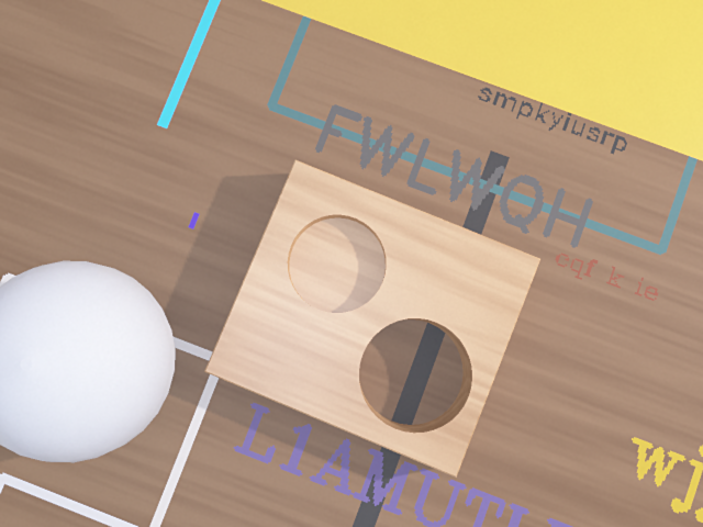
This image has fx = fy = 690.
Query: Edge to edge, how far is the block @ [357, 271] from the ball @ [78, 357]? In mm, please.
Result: About 10 millimetres
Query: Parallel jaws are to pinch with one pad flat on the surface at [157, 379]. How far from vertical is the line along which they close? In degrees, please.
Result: About 75 degrees
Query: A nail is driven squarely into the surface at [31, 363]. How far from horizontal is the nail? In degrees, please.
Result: About 86 degrees
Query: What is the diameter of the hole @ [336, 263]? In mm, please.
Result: About 36 millimetres
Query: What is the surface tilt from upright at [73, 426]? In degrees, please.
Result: About 51 degrees
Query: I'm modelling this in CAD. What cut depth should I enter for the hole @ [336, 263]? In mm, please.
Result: About 7 millimetres
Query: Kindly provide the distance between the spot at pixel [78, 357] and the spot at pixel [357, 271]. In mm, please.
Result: About 101 millimetres
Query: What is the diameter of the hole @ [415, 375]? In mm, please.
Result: About 40 millimetres
